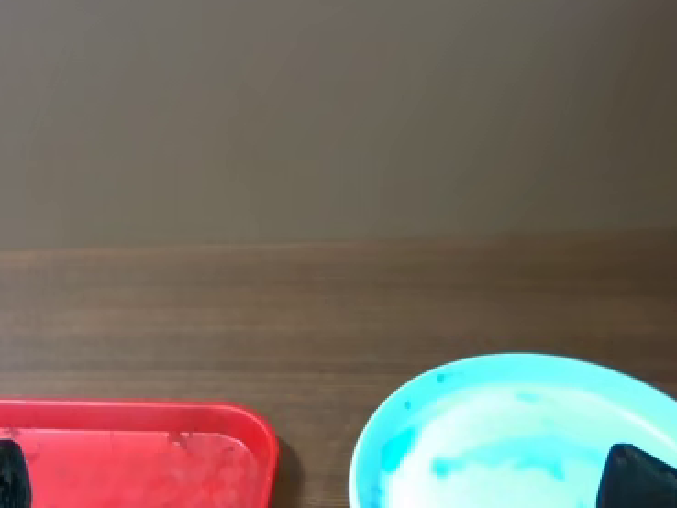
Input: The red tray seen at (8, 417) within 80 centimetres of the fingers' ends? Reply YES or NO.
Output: YES
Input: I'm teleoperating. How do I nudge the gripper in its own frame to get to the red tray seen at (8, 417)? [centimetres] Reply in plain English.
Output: In gripper coordinates, the offset from the fingertips to the red tray seen at (8, 417) is 20.2 centimetres left, 18.9 centimetres down and 23.6 centimetres forward.
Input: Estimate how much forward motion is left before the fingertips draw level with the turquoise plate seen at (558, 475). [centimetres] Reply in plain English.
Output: For the fingertips to be even with the turquoise plate seen at (558, 475), the arm must advance 16.3 centimetres.
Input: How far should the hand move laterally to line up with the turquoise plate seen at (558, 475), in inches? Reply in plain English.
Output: The lateral move that lines the hand up with the turquoise plate seen at (558, 475) is 5.0 inches right.
